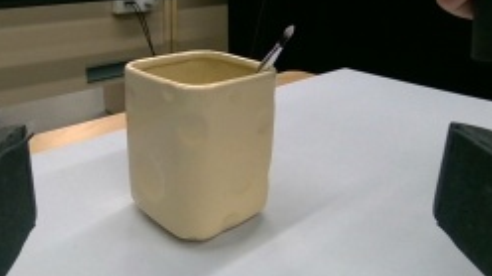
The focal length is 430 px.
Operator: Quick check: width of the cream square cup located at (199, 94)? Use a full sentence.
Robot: Side to side, the width of the cream square cup located at (199, 94) is about 10 centimetres.
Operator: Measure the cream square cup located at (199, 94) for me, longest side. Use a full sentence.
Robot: From one end to the other, the cream square cup located at (199, 94) is roughly 14 centimetres.
